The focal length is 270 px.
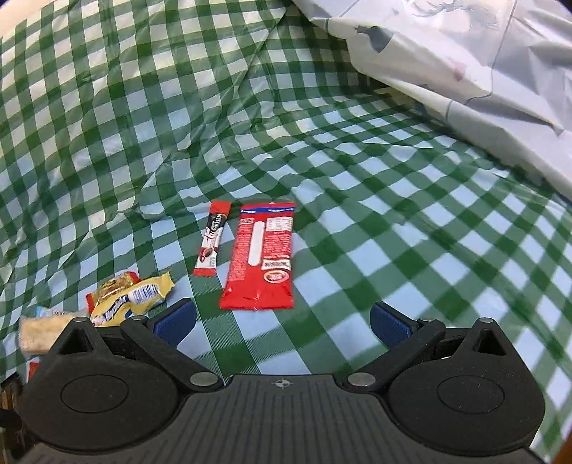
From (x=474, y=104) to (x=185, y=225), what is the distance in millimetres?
507

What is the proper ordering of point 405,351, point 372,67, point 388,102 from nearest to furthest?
point 405,351 < point 372,67 < point 388,102

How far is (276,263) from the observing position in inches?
9.61

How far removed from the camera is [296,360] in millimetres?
180

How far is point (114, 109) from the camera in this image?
331 millimetres

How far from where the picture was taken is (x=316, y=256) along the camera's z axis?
24.7 centimetres

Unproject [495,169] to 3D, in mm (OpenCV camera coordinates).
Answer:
(322, -106, 301)

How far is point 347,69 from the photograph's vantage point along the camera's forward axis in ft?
1.626

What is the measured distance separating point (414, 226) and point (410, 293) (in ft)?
0.273

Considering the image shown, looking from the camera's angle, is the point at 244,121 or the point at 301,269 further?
the point at 244,121

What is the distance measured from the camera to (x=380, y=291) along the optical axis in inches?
8.35

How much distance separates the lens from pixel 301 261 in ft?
0.809

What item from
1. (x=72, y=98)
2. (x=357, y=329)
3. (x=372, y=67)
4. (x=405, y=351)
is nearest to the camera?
(x=405, y=351)

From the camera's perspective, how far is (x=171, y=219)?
31.9 cm

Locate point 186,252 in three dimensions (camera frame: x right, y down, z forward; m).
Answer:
(-0.104, 0.014, 0.275)

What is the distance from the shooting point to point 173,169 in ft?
1.197

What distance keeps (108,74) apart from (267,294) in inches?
16.64

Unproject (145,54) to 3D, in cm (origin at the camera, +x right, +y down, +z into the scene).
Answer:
(-22.7, -30.6, 32.1)

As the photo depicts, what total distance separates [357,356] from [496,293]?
14.4 centimetres

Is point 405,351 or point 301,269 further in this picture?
point 301,269

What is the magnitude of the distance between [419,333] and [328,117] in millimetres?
461

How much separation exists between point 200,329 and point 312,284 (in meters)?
0.104

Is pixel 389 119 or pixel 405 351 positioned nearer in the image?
pixel 405 351
